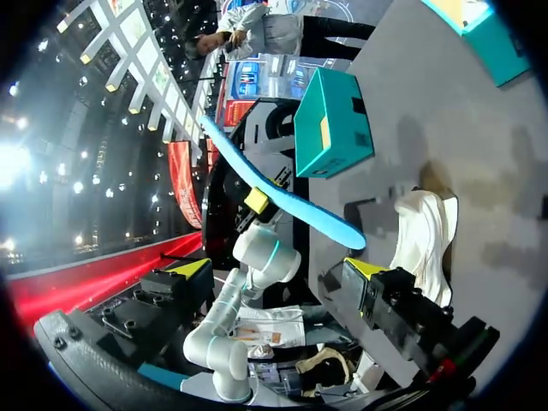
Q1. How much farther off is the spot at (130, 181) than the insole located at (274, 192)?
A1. 402.9 cm

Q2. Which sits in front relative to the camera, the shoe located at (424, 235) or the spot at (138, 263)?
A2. the shoe located at (424, 235)

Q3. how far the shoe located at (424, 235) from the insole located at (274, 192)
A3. 22.7 cm

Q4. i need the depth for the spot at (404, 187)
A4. 33.9 cm

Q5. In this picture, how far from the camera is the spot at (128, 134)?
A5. 391.0 cm

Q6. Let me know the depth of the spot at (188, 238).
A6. 627.7 cm

